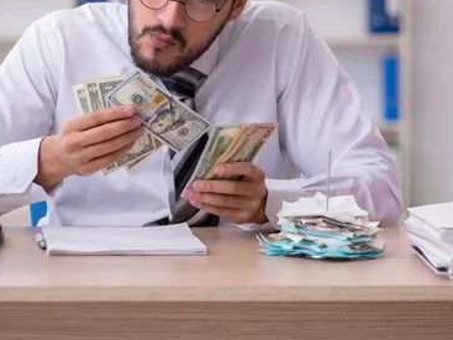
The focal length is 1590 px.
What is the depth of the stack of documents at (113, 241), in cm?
377.1
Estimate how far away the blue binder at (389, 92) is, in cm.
690.7
